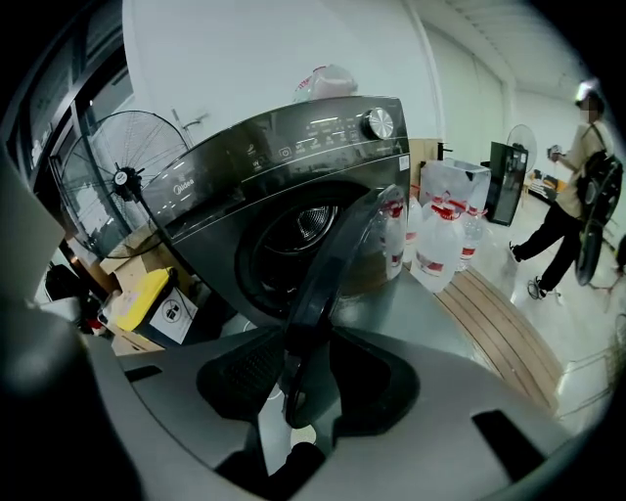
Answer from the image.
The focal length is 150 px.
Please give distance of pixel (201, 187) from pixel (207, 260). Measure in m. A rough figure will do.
roughly 0.16 m

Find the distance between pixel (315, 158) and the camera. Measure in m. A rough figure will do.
roughly 0.23 m

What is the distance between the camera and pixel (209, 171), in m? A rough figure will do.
roughly 0.20 m

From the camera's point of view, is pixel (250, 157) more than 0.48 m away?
no

